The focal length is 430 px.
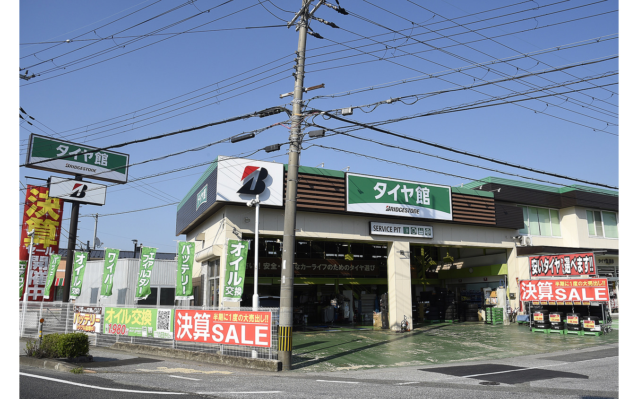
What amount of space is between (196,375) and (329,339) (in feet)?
28.0

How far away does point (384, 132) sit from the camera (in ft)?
46.1

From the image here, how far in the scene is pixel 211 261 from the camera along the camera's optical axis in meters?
23.2

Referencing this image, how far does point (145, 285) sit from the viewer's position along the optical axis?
18.4 m

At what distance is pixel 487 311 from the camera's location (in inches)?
1057

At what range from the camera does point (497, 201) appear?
89.0 feet

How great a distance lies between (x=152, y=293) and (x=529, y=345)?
2315cm

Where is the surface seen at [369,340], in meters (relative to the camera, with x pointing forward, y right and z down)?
(18.77, 2.22, 6.15)

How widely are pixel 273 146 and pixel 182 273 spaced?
7.41 meters

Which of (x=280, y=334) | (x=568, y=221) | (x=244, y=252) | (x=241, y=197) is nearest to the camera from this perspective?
(x=280, y=334)

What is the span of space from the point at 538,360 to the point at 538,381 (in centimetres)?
373

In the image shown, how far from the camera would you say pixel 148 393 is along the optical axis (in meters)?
8.64

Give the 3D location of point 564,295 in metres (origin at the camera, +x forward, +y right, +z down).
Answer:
(20.89, 11.98, 4.66)

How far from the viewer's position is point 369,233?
22781 millimetres

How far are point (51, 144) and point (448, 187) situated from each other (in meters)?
22.9

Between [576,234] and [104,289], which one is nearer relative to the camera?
[104,289]

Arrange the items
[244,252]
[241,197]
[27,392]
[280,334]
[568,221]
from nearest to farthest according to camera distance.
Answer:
1. [27,392]
2. [280,334]
3. [244,252]
4. [241,197]
5. [568,221]

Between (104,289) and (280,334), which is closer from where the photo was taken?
(280,334)

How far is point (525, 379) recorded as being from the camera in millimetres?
10203

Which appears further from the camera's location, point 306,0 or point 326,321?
point 326,321

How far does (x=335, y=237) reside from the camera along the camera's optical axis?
21906 mm

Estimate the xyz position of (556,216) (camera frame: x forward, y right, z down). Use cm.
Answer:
(2983, 1651, 117)

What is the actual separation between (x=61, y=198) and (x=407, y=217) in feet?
67.2
